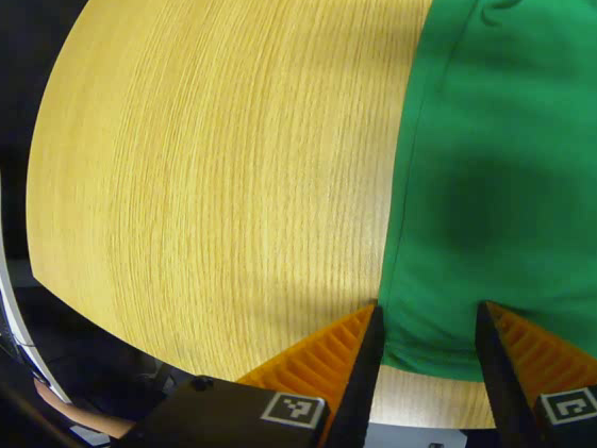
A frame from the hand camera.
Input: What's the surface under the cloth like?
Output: It's a light wood-grain tabletop with a curved edge.
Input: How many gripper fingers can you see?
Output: Two
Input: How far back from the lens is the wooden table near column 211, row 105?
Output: 18.7 cm.
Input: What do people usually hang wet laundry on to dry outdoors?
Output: A clothesline
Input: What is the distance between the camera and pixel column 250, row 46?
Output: 17.7 cm.
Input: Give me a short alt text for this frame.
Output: Gripper with orange-padded fingers over a green cloth on a wooden table.
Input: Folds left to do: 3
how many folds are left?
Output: 3 folds
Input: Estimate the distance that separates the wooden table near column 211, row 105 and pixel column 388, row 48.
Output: 10.7 cm.
